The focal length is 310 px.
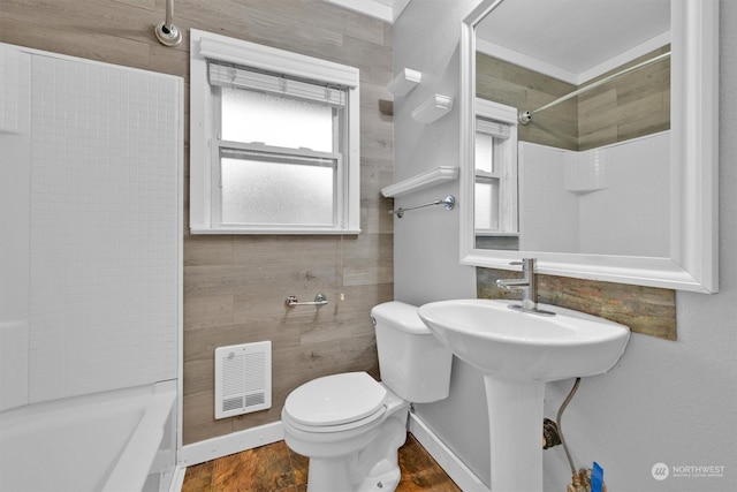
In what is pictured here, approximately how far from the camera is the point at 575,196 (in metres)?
0.97

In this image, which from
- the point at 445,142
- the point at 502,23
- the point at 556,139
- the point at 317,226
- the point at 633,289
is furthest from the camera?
the point at 317,226

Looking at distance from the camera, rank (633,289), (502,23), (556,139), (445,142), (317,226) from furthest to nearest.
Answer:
1. (317,226)
2. (445,142)
3. (502,23)
4. (556,139)
5. (633,289)

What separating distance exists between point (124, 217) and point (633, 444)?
6.41ft

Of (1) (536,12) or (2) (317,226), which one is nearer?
(1) (536,12)

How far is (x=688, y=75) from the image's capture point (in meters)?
0.69

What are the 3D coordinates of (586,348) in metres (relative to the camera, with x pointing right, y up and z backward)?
(0.49, -0.23, -0.71)

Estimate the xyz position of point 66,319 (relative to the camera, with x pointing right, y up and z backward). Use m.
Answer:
(-1.25, -0.30, -1.30)

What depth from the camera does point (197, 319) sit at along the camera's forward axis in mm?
1528

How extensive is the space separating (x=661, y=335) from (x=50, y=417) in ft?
6.81

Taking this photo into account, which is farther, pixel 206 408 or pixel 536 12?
pixel 206 408

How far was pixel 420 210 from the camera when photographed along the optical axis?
5.59 ft

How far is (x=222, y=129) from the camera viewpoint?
5.35ft

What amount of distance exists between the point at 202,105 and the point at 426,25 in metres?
1.22

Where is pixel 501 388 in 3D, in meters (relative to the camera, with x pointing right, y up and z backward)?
(0.38, -0.41, -0.89)

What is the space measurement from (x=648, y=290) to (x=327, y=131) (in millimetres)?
1644

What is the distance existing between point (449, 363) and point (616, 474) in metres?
0.66

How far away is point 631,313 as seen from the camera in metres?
0.80

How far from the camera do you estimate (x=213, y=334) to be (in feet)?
5.09

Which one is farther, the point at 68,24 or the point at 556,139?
the point at 68,24

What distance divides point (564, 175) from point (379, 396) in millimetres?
1079

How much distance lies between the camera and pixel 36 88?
1261mm

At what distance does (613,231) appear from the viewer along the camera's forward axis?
0.86m
